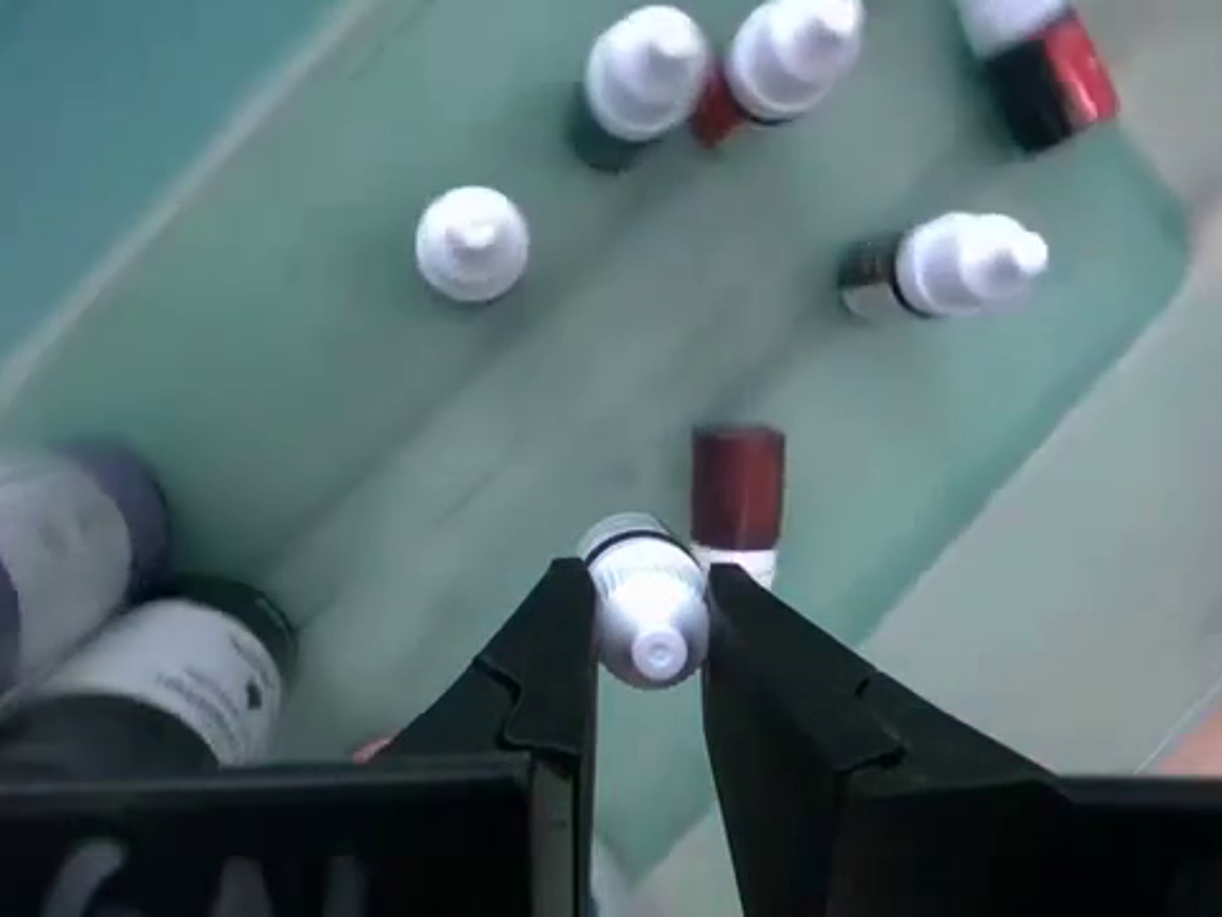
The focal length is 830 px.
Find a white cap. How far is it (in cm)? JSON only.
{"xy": [472, 243], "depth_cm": 11.9}
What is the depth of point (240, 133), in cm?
15.2
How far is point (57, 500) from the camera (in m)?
0.12
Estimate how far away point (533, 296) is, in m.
0.17
